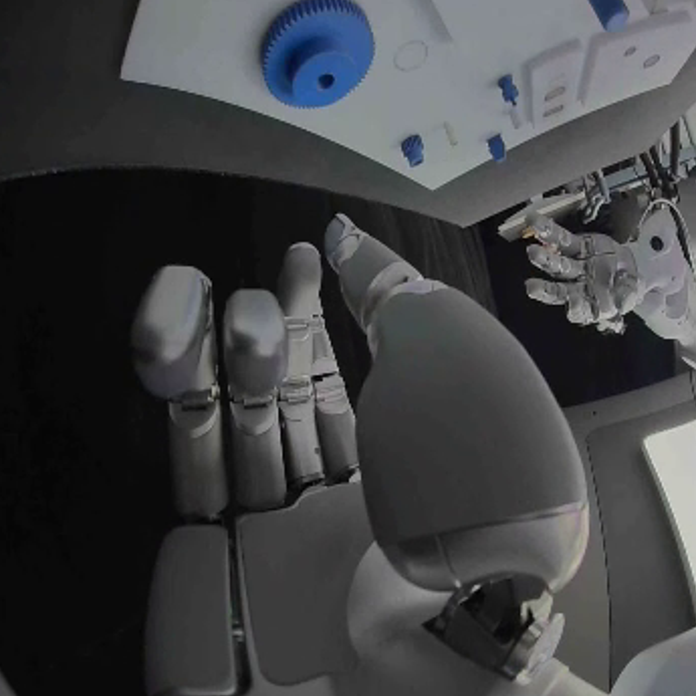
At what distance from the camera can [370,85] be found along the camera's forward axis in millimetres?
146

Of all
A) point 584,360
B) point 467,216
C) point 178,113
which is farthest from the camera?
point 584,360

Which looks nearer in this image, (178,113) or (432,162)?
(178,113)

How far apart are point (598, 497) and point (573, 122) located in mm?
2045

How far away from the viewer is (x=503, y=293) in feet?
8.604

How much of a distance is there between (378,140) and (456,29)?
11.1 centimetres

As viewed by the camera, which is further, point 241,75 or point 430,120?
point 430,120

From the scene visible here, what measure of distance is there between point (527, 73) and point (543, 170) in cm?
36.4

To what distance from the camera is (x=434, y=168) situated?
29.9 centimetres

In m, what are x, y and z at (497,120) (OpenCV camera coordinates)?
(0.153, -0.190, 0.214)

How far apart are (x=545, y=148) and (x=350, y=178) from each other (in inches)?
12.93

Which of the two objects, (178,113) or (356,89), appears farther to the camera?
(356,89)

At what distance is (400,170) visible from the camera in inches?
10.98

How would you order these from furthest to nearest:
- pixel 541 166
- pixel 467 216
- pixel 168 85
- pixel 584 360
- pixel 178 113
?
pixel 584 360
pixel 467 216
pixel 541 166
pixel 178 113
pixel 168 85

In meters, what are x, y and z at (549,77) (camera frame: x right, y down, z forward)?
(0.166, -0.181, 0.140)

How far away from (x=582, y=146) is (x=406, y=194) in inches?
13.64

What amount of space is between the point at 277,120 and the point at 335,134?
0.164 ft

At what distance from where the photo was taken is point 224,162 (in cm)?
17.7

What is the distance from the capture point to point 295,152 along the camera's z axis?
201 mm

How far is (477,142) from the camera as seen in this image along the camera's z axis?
0.254 m

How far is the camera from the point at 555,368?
2329 mm

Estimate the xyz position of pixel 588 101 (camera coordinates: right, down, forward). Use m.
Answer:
(0.265, -0.218, 0.174)

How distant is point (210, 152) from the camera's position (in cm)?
16.1
